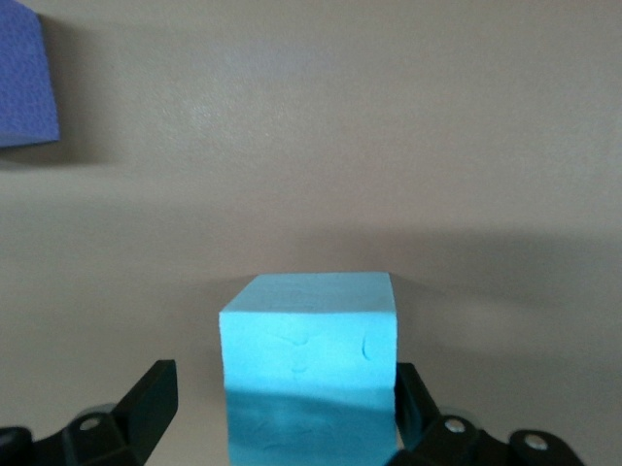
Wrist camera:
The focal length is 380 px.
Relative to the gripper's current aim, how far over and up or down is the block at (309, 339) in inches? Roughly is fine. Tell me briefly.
About 0 inches to the right and 1 inch up.
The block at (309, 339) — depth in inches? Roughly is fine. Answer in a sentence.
The block at (309, 339) sits about 5 inches away.
